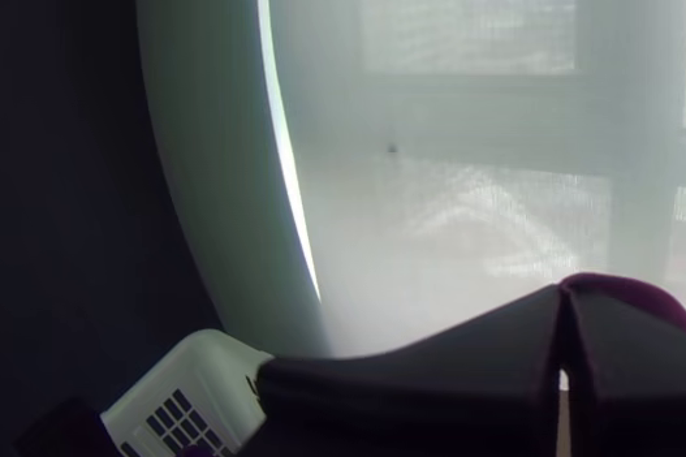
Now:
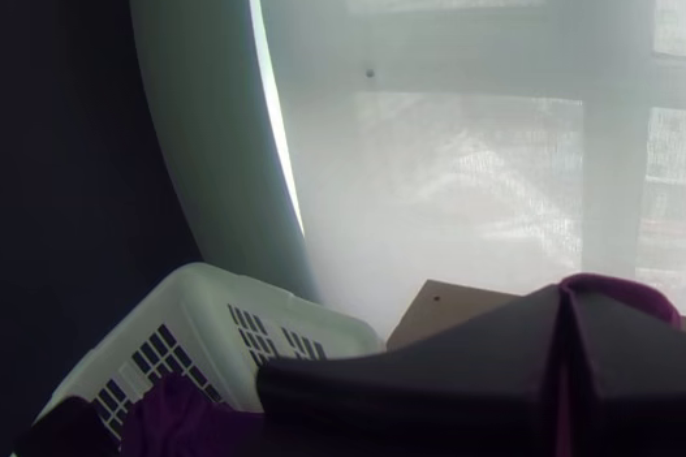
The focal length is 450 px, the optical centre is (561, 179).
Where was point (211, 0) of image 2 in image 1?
[223, 51]
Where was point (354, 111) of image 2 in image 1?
[374, 182]
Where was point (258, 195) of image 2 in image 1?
[271, 252]
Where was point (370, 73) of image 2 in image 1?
[392, 147]
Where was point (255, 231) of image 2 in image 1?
[267, 285]
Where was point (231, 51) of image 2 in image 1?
[243, 106]
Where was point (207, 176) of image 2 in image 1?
[217, 226]
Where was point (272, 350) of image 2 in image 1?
hidden
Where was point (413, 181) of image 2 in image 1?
[434, 255]
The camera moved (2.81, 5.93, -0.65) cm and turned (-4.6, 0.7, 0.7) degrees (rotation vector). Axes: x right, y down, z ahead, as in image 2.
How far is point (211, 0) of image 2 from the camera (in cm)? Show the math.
Same point in image 1: (223, 51)
Lens distortion: too large to triangulate
Depth ≈ 59.0 cm
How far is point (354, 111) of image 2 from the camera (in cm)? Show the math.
Same point in image 1: (374, 182)
Lens distortion: too large to triangulate
Depth ≈ 61.3 cm
